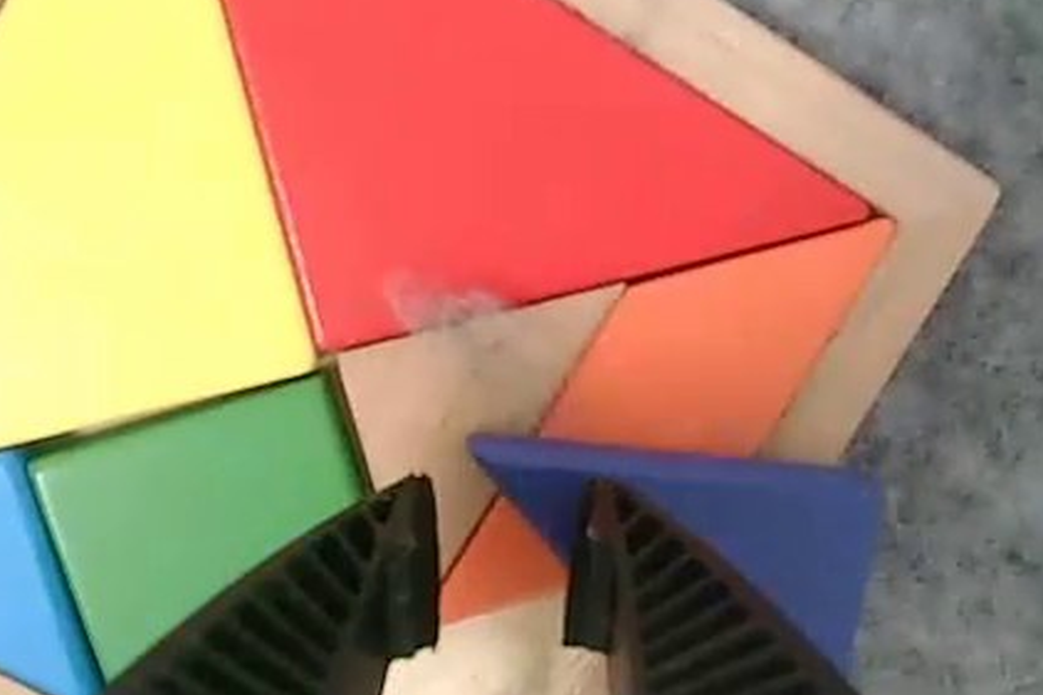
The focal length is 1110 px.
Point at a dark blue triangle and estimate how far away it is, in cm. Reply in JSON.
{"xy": [750, 515], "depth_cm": 13.5}
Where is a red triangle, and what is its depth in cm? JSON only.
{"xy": [456, 92], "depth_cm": 13.0}
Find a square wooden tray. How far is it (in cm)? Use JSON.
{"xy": [928, 218], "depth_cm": 13.8}
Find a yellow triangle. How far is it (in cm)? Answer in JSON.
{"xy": [60, 241], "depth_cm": 12.7}
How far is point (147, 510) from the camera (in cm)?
13.2
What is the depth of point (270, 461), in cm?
13.3
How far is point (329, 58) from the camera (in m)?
0.128
